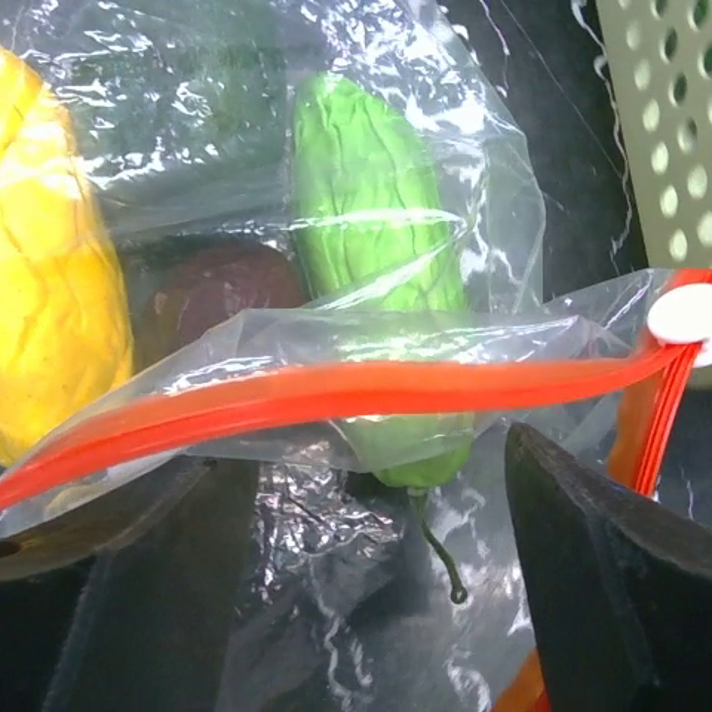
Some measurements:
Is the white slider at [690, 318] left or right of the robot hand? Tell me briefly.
Right, I think.
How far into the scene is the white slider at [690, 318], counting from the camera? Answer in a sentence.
The white slider at [690, 318] sits about 12.6 centimetres away.
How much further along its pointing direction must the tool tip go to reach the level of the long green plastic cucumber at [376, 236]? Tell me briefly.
Still 5.8 centimetres.
